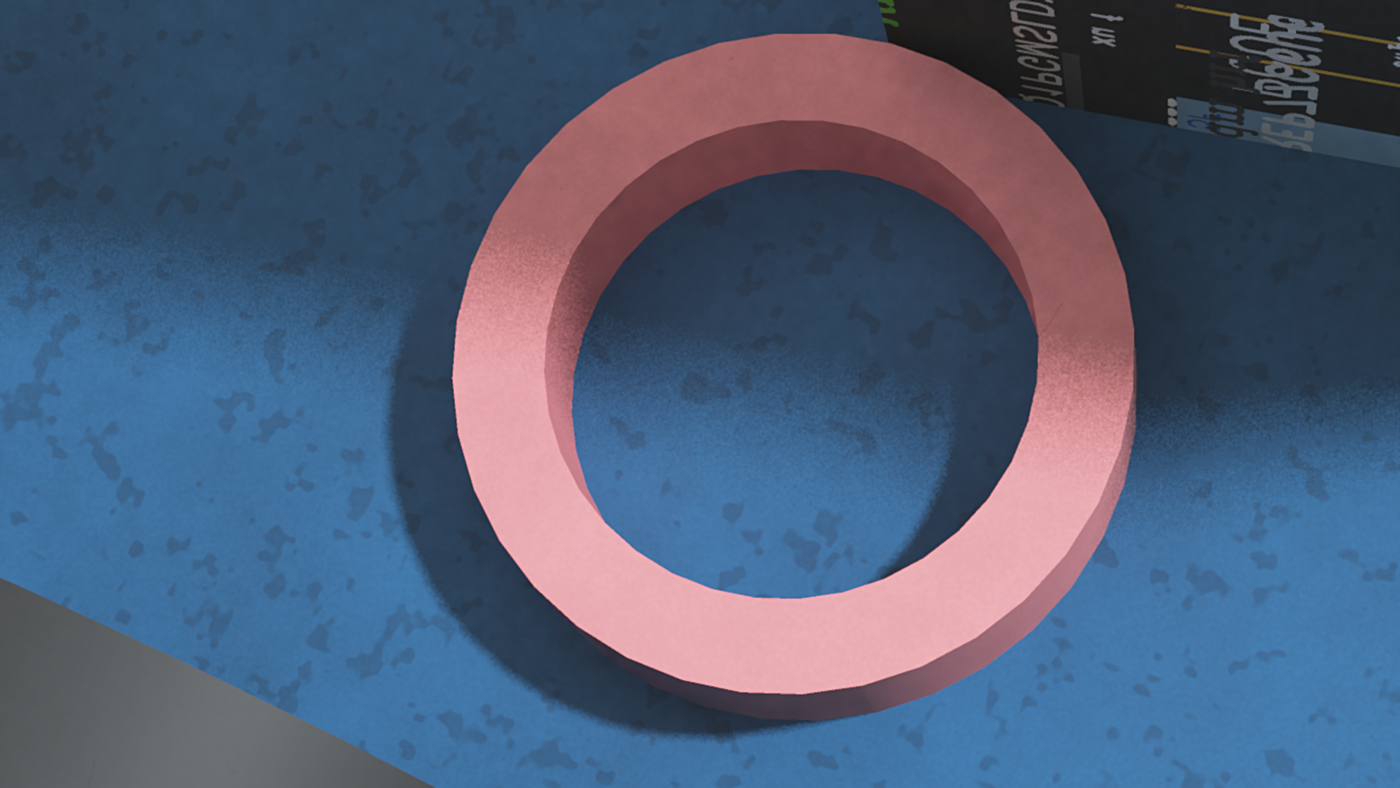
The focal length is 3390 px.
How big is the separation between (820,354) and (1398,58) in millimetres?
105

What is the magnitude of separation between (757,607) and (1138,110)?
0.103 meters

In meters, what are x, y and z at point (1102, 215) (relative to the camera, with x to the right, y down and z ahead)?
(0.061, -0.027, 0.515)

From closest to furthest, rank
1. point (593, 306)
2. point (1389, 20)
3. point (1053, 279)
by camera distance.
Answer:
point (1389, 20), point (1053, 279), point (593, 306)

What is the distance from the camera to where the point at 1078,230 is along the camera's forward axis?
1.690ft

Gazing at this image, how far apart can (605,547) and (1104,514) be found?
76 mm

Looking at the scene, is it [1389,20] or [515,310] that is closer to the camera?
[1389,20]

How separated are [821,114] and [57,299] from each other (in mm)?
134

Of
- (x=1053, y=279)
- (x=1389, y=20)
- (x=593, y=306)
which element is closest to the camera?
(x=1389, y=20)

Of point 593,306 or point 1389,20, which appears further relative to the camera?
point 593,306

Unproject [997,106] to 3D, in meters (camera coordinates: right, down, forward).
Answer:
(0.046, -0.044, 0.522)

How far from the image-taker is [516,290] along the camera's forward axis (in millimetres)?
525

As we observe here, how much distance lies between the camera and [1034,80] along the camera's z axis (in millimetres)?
536

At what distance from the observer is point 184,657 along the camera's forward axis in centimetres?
54.3

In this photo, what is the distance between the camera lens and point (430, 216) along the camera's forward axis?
556mm

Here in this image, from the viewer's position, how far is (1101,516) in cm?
51.4

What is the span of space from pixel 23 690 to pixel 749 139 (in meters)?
0.186

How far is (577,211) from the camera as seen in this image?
1.730 ft

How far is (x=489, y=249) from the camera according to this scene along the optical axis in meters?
0.528

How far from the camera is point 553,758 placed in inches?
20.87

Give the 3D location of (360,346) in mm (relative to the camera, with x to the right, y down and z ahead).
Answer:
(-55, -8, 552)

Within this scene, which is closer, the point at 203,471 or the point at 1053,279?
the point at 1053,279

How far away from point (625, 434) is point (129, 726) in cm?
17.1
